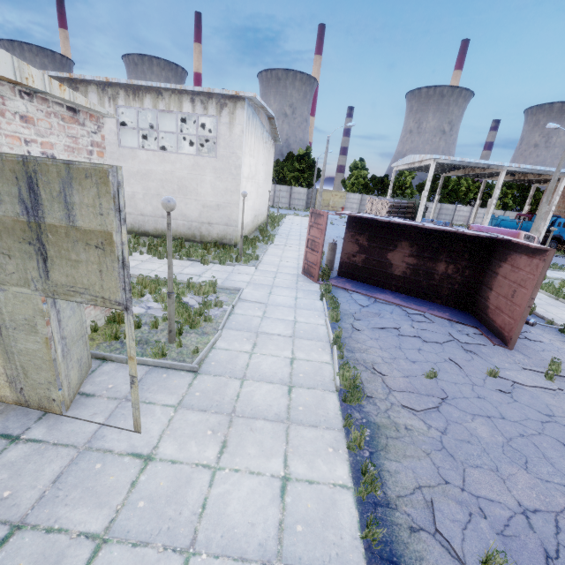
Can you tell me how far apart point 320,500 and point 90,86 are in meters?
20.4

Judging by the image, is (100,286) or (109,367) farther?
(109,367)

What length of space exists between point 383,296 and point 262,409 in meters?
7.90

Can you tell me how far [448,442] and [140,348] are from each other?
6.60 meters

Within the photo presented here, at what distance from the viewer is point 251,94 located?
14211 mm

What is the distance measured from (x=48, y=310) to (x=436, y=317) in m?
10.9

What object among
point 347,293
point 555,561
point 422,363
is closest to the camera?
point 555,561

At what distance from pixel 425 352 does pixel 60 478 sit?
26.5ft

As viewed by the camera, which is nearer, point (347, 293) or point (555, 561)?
point (555, 561)

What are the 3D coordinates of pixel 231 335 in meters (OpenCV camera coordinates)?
(-1.36, 1.43, 7.59)

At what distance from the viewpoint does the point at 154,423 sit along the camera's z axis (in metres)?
4.71

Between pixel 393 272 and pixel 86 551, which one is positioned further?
pixel 393 272

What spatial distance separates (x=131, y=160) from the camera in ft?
52.5

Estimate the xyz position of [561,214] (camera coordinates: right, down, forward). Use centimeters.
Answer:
(3601, -882, 3641)

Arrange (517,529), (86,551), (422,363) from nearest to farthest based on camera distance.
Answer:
(86,551), (517,529), (422,363)

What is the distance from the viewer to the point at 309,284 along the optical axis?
12250 millimetres

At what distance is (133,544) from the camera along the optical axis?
125 inches

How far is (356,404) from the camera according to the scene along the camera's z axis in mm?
5637

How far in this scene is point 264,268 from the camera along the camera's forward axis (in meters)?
13.8

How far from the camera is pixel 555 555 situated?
11.5 ft

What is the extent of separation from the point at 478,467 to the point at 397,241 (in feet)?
28.4

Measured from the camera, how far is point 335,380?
6.07m

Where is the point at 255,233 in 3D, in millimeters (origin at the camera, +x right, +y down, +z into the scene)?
(-2165, -3940, 22719)
